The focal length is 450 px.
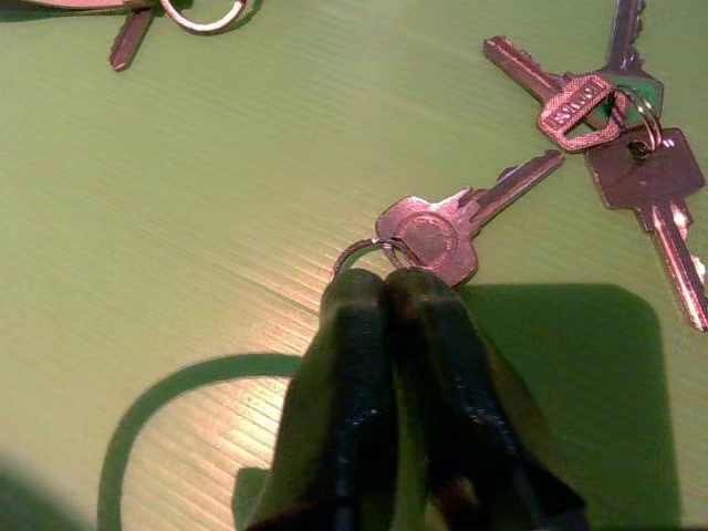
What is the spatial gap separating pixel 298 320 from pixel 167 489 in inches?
1.98

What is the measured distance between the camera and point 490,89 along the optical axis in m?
0.128

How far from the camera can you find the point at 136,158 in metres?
0.136

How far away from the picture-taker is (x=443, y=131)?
127 millimetres

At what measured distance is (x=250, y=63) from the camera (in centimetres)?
14.1

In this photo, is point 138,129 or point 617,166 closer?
point 617,166

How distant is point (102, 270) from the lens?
0.126 meters

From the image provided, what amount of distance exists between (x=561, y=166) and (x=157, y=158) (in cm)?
11.7

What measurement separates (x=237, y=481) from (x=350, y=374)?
0.061 m

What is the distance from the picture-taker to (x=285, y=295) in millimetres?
118

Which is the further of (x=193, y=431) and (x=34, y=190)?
(x=34, y=190)

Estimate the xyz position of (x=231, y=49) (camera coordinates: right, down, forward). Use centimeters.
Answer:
(-3.9, -6.8, 14.3)

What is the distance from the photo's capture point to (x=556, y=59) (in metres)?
0.128

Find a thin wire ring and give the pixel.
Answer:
(344, 253)

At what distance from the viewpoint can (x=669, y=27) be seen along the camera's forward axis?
4.97 inches

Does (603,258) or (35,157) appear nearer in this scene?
(603,258)

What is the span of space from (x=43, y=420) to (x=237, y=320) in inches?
2.17

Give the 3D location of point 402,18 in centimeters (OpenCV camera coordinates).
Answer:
(1.5, -7.5, 13.8)
